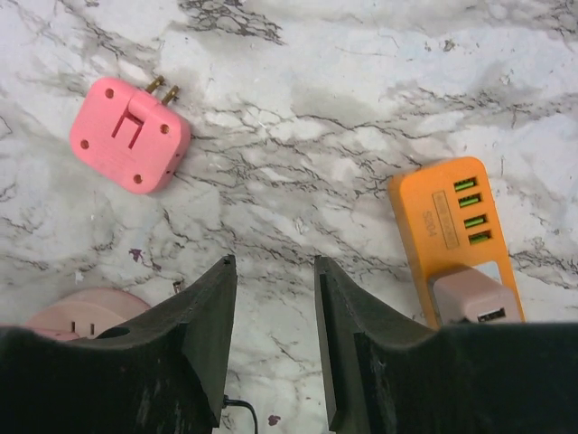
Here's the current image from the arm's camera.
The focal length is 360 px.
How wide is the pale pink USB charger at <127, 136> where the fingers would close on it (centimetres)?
I'd put it at 7cm.
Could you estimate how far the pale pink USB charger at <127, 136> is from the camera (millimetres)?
I'd estimate 217mm.
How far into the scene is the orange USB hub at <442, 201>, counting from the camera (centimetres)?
I'd say 20cm.
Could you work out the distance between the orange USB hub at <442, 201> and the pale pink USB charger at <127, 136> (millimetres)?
About 191mm apart.
